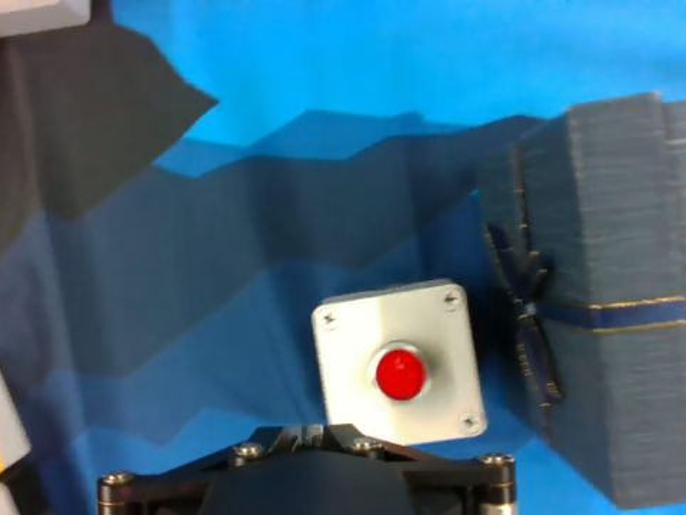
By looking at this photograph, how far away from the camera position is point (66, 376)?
1.314 feet

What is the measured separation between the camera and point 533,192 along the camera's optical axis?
28.3 cm

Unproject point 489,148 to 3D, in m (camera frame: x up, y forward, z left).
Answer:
(0.064, 0.384, -0.086)

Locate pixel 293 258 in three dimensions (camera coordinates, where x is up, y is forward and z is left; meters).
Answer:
(0.000, 0.391, 0.030)

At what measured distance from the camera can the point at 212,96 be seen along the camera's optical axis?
0.391 m

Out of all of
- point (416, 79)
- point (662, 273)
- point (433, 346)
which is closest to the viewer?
point (662, 273)

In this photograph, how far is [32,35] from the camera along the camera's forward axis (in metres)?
0.395

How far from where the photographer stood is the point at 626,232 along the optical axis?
0.237 m

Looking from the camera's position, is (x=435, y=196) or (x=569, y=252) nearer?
(x=569, y=252)

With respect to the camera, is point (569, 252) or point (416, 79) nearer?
point (569, 252)

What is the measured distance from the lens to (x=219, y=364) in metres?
0.396

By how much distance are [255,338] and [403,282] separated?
0.097 meters

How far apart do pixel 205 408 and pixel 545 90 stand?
0.278 metres

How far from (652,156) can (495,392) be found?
19.1 cm

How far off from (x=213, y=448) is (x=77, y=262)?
0.144 m

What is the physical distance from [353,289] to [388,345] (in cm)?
8.9

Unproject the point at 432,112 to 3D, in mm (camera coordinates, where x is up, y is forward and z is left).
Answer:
(85, 385, -52)

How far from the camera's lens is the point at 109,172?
0.396 m

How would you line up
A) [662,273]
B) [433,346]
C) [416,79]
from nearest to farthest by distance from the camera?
[662,273] → [433,346] → [416,79]

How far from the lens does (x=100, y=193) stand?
39.6 centimetres

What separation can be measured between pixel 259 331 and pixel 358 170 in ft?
0.375

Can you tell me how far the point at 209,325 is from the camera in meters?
0.395

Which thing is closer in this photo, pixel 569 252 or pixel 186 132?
pixel 569 252
